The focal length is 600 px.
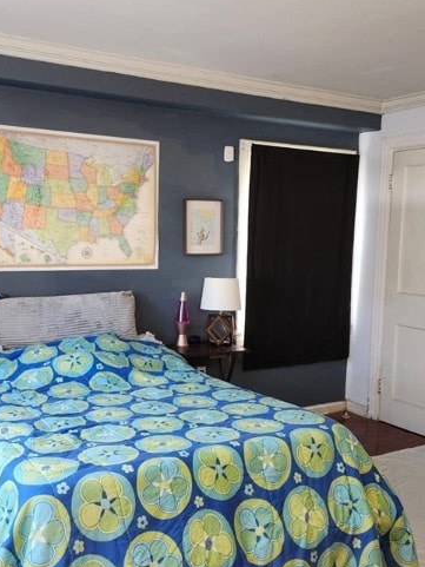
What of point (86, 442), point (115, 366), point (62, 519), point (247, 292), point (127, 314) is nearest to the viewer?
point (62, 519)

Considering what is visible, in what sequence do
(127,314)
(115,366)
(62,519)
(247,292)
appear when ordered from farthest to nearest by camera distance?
(247,292)
(127,314)
(115,366)
(62,519)

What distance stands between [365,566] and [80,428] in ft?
4.03

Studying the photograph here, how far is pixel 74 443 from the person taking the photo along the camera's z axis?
2.17m

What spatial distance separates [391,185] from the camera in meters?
4.86

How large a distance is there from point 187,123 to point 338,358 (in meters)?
2.34

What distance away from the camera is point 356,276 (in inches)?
204

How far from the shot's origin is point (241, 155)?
452 cm

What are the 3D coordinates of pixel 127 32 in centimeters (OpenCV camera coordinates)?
(-45, -132, 320)

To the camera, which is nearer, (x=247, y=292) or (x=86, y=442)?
(x=86, y=442)

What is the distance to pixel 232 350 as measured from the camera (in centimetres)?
409

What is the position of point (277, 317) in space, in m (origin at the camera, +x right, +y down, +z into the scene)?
(0.50, 0.27, 4.73)

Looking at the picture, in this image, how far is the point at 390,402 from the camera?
490cm

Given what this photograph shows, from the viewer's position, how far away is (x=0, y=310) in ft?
11.3

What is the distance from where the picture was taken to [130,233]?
404 cm

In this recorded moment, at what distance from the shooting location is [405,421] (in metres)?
4.76

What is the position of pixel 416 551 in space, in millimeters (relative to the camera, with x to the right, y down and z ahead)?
(889, 1170, 2630)

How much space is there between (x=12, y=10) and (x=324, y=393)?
3.72 meters

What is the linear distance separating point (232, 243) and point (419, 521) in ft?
7.45

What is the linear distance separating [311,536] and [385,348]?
9.60ft

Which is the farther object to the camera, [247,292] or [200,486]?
[247,292]

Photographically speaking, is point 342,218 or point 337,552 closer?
point 337,552

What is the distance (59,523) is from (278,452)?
0.87 meters
